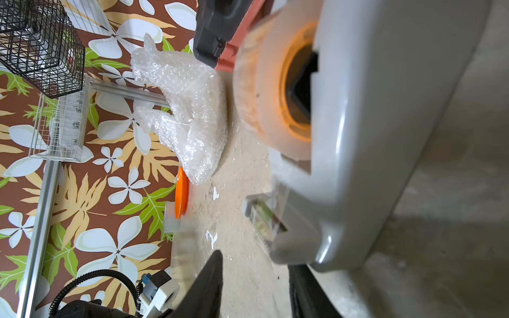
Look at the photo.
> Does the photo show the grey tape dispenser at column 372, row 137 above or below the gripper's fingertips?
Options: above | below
above
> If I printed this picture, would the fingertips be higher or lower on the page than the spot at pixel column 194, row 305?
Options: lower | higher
higher
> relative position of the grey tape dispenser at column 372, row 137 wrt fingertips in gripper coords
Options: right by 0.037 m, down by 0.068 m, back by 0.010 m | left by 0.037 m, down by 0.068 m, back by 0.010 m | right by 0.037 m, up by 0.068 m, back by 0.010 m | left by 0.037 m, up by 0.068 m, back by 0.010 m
right by 0.037 m, up by 0.068 m, back by 0.010 m
